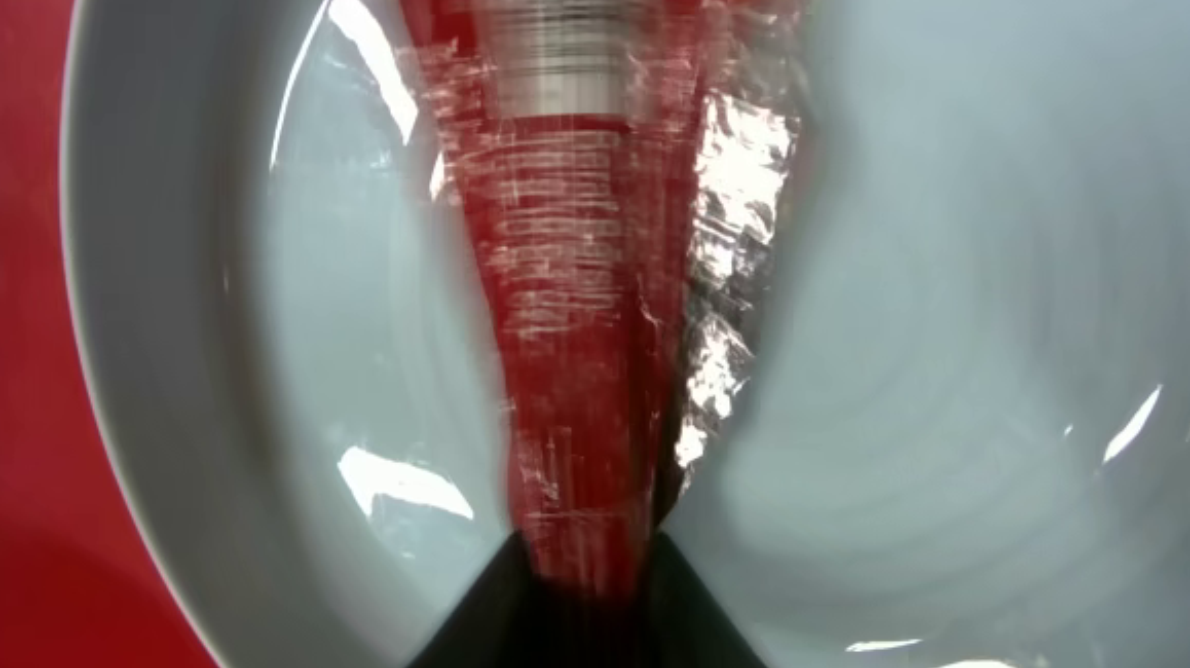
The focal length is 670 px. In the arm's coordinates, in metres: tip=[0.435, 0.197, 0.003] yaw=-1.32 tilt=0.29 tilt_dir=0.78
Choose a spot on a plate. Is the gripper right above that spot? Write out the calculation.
Plate: pixel (962, 521)
Where the gripper would land: (588, 561)
Offset right in the image: about 0.052 m
Offset up in the image: about 0.007 m
Image right, in the arm's axes = (cos(yaw), sin(yaw)) = (cos(-1.32), sin(-1.32)) = (0.248, -0.969)
Image up, in the arm's axes = (-sin(yaw), cos(yaw)) = (0.969, 0.248)
Move = offset right * image right + offset up * image up = 0.052 * (0.248, -0.969) + 0.007 * (0.969, 0.248) = (0.020, -0.049) m
Target = tip + move = (0.435, 0.197) + (0.020, -0.049) = (0.455, 0.148) m
Length of the move = sqrt(0.020^2 + (-0.049)^2) = 0.053 m
Lined up (within 0.02 m)? 0.053 >= 0.02, so no
